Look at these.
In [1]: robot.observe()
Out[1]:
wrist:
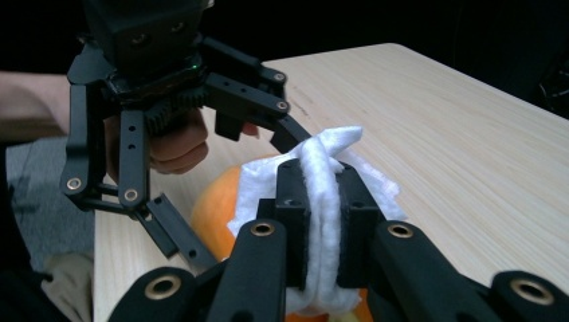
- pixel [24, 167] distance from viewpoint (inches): 51.0
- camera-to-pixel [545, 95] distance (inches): 55.5
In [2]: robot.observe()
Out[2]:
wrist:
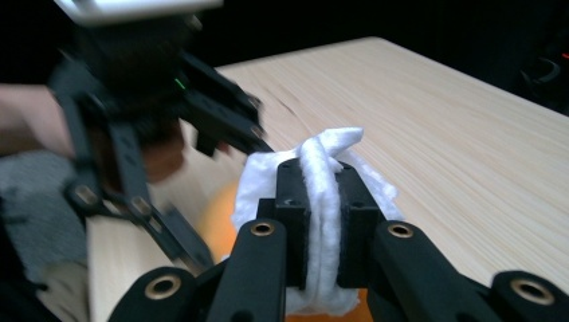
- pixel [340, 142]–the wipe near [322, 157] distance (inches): 1.0
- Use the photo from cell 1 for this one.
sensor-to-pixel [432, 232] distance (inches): 10.2
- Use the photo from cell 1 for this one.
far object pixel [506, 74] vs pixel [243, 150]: pixel [506, 74]
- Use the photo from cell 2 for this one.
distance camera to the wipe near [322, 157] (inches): 3.7
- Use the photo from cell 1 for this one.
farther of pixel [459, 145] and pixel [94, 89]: pixel [459, 145]
